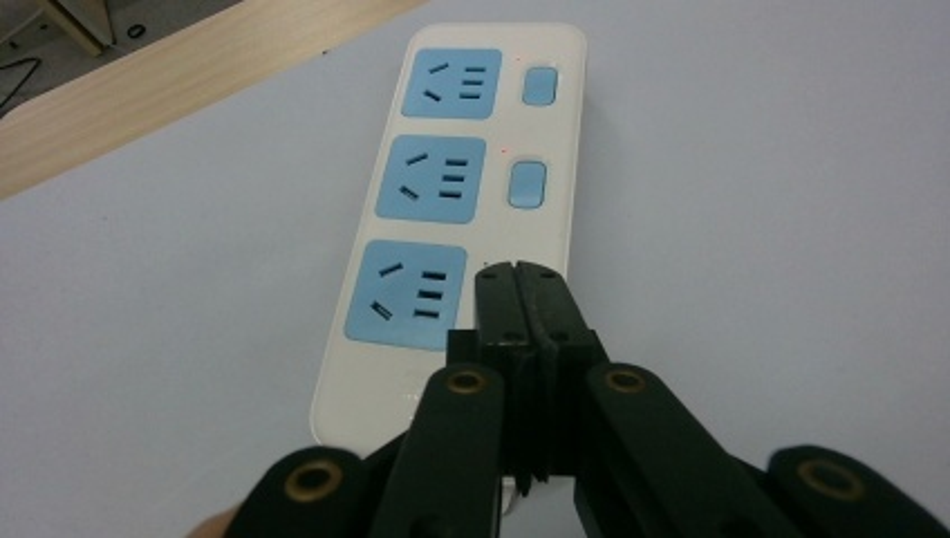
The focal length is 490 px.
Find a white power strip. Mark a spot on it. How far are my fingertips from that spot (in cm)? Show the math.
Where the fingertips would meet: at (519, 297), depth ~ 11.2 cm
White power strip: at (469, 200), depth ~ 16.1 cm
Forward = object depth - fingertip depth = 16.1 - 11.2 = 4.9 cm
Right of the fingertips ~ -1.2 cm
Down from the fingertips ~ -2.9 cm
Distance = sqrt(forward**2 + right**2 + down**2) = sqrt(4.9**2 + (-1.2)**2 + (-2.9)**2) = 5.8 cm
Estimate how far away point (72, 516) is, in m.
0.167
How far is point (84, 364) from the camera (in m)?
0.190
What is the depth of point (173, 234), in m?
0.209
